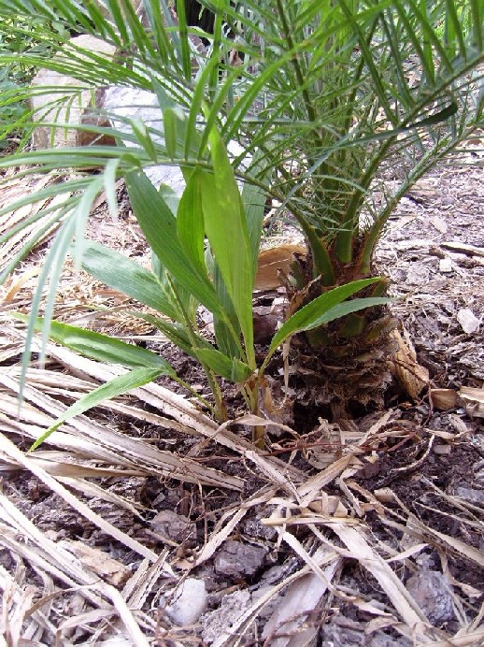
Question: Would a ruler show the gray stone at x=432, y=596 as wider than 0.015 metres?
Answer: Yes

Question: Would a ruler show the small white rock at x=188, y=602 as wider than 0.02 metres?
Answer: Yes

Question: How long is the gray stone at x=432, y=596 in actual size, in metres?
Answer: Looks like 0.059 metres.

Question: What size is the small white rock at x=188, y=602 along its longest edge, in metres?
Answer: 0.053 metres, roughly.

